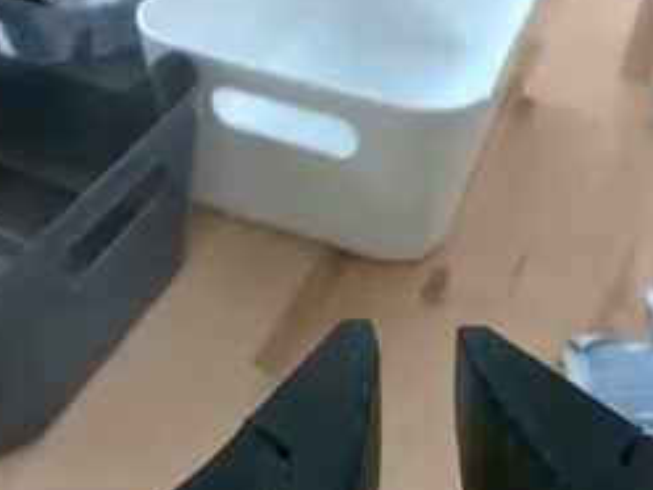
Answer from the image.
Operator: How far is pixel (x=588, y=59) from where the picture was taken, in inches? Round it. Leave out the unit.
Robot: 19
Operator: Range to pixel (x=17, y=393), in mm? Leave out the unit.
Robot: 268
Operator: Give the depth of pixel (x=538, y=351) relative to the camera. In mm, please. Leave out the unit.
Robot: 330
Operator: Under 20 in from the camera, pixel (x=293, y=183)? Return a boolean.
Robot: True
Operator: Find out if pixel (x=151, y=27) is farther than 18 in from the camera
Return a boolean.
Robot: False
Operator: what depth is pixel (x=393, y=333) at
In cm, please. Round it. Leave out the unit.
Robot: 33
